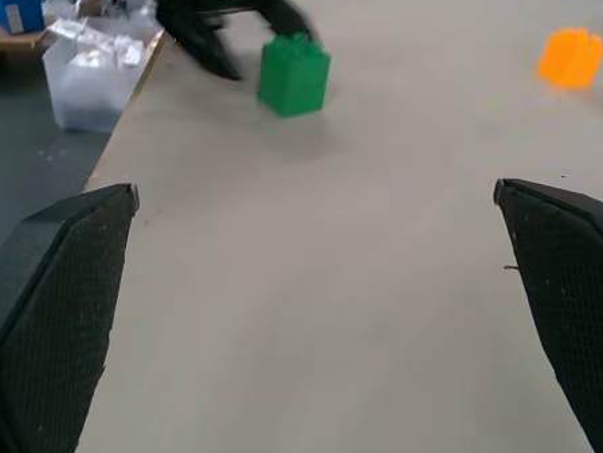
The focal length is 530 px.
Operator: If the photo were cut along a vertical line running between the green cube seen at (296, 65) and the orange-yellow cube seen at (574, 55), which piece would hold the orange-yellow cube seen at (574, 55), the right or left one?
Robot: Right.
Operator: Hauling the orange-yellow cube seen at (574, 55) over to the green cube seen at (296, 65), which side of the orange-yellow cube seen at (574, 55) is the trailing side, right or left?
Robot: Right.
